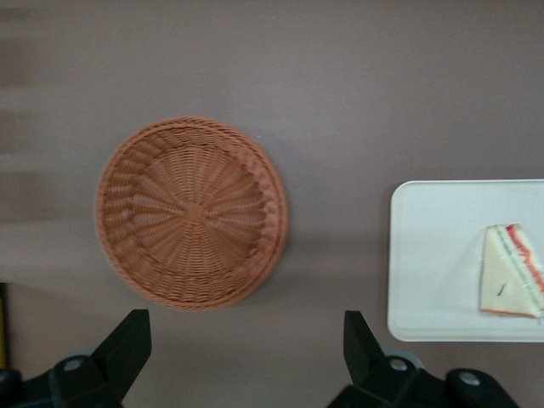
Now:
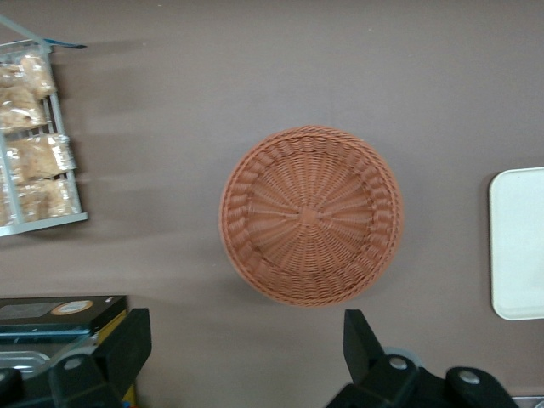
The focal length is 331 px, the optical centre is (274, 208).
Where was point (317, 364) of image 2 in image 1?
[202, 370]
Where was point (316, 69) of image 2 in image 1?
[214, 56]
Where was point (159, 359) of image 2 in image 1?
[38, 353]
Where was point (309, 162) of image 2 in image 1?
[199, 156]
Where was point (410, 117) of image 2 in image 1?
[312, 116]
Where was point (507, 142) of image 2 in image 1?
[414, 150]
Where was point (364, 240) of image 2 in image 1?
[253, 243]
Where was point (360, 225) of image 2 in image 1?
[250, 228]
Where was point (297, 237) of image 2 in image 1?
[184, 235]
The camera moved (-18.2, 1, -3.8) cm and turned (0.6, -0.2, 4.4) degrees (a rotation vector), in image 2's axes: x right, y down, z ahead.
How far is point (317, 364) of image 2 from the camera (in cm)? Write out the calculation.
In image 1: (202, 370)
Lens distortion: small
With the camera's turn undone = (202, 370) rotated by (-0.6, 0.2, -4.4) degrees = (216, 379)
Shift in x = 216 - 317 = -101 px
Pixels from centre = 216 - 274 = -58 px
Depth = (focal length * move right - pixels from centre * move ahead) / shift = (331 * (-18.2) - (-58) * (-3.8)) / (-101) = (-6024.2 - 220.4) / (-101) = -6244.6 / (-101) = 61.8 cm
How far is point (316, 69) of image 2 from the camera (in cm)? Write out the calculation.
In image 1: (214, 56)
Lens distortion: small
With the camera's turn undone = (214, 56) rotated by (-0.6, 0.2, -4.4) degrees = (204, 65)
Shift in x = 204 - 316 = -112 px
Pixels from centre = 204 - 274 = -70 px
Depth = (focal length * move right - pixels from centre * move ahead) / shift = (331 * (-18.2) - (-70) * (-3.8)) / (-112) = (-6024.2 - 266) / (-112) = -6290.2 / (-112) = 56.2 cm
